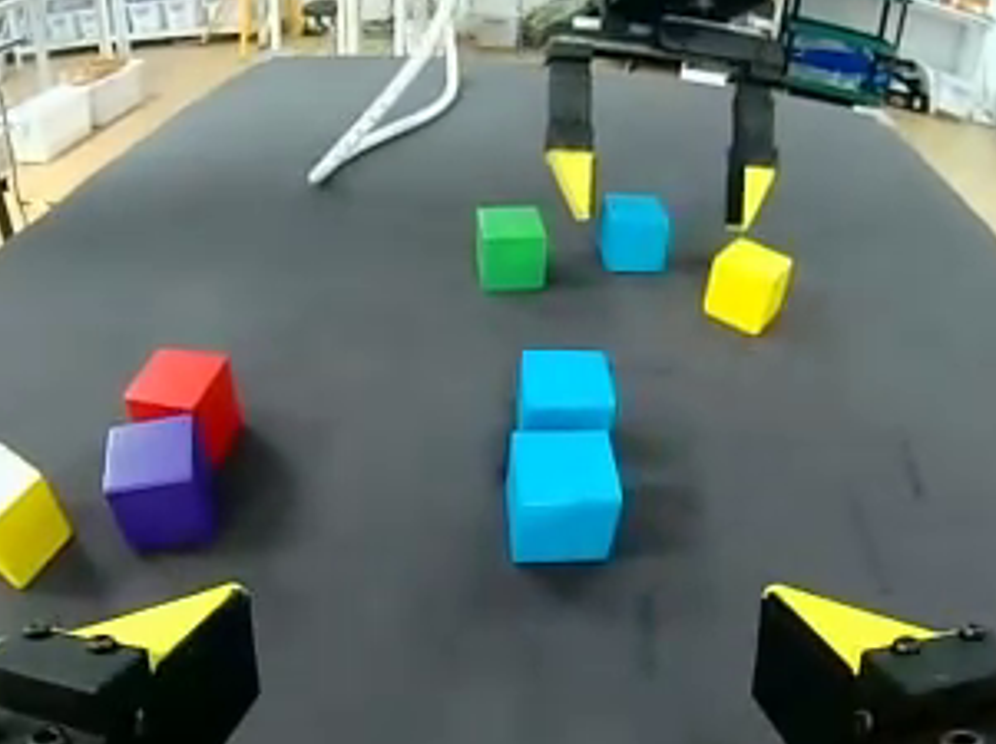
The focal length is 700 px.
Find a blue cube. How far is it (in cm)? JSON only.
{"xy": [557, 494], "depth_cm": 19.6}
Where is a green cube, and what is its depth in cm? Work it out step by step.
Position in the image: (514, 229)
Opposite edges: (512, 206), (512, 289)
Size in the image = 289 - 206 = 83 px
Real size ≈ 4.0 cm
Distance from the camera = focal length · real size / size in the image = 700 · 4.0 / 83 = 33.7 cm
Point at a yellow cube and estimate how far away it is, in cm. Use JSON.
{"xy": [4, 507], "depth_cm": 16.5}
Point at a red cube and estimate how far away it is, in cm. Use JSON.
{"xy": [183, 378], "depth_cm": 22.1}
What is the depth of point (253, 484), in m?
0.227
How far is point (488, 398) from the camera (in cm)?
27.2
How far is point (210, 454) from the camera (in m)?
0.224
